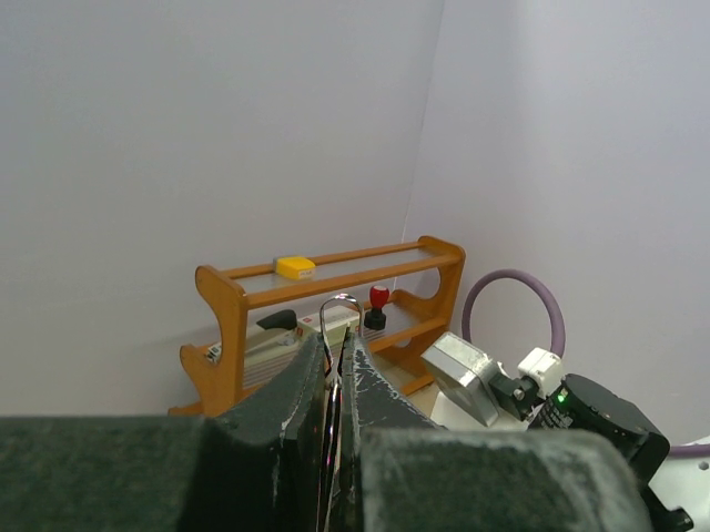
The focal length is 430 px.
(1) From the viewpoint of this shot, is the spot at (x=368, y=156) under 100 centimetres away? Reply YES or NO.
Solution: YES
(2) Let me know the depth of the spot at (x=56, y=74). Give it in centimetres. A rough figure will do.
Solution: Depth: 47 centimetres.
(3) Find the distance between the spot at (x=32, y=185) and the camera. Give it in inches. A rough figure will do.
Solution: 19 inches from the camera.
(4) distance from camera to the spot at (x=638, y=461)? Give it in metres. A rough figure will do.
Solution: Roughly 0.25 metres from the viewpoint.
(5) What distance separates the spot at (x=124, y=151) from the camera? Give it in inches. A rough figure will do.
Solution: Around 21 inches.
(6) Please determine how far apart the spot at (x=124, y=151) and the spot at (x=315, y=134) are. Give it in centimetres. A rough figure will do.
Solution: Looks like 31 centimetres.
